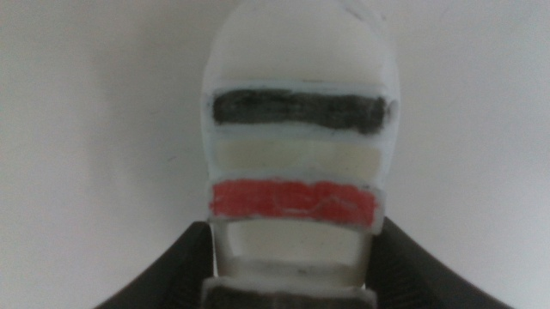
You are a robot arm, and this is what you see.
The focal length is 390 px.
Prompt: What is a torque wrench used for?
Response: A torque wrench is used to tighten a bolt or nut to a set torque.

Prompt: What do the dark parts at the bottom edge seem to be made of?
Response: They look like dark plastic or rubber, though the photo is blurry.

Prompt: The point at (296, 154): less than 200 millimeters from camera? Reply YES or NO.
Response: YES.

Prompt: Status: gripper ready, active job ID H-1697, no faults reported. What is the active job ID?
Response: The active job ID is H-1697.

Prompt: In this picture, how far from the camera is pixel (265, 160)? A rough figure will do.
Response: About 103 millimeters from the camera.

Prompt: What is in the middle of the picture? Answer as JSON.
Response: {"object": "pale striped item with a rounded top"}

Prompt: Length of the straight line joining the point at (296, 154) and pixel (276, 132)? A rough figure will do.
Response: They're about 8 millimeters apart.

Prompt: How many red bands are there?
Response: There is one red band.

